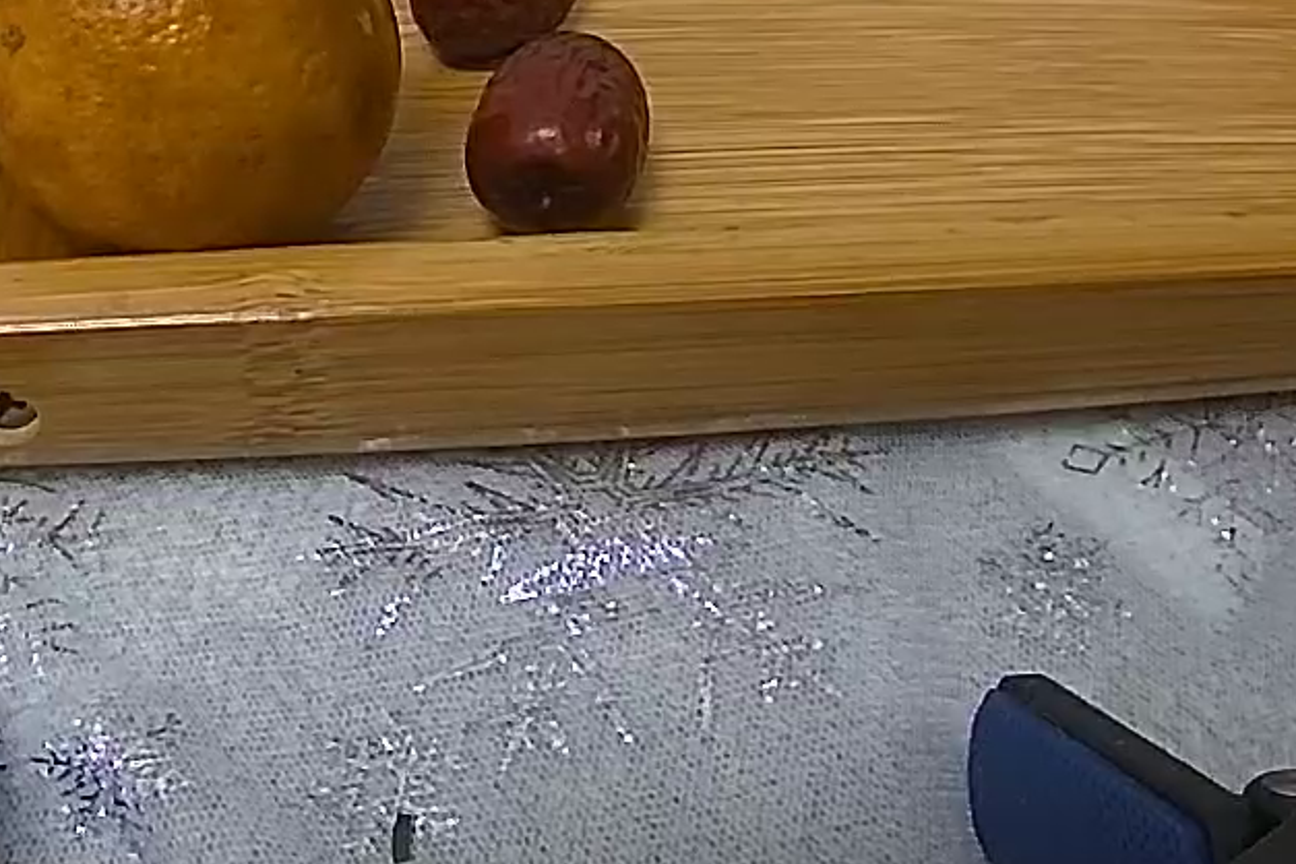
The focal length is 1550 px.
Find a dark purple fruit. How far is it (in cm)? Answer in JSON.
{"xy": [548, 151], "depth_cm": 17.6}
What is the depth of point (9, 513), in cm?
17.0
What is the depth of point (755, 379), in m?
0.167
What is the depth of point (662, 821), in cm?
14.5
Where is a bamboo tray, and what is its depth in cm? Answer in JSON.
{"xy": [1007, 122], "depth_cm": 21.1}
